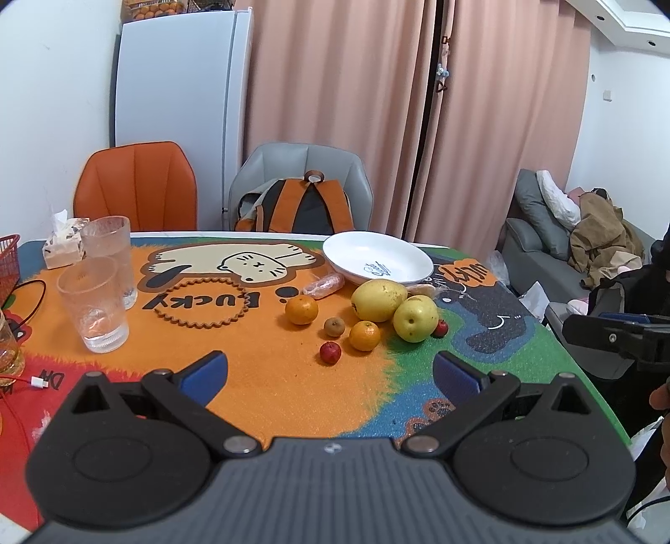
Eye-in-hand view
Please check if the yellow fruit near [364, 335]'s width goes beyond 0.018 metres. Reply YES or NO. YES
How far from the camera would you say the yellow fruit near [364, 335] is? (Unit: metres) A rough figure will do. It's 0.38 metres away.
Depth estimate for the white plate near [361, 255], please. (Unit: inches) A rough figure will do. 24 inches from the camera.
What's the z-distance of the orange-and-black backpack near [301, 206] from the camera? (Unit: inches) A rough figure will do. Roughly 36 inches.
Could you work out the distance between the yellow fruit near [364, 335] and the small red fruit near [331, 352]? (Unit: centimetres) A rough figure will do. Looks like 5 centimetres.
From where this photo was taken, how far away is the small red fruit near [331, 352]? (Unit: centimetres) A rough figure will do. Close to 36 centimetres.
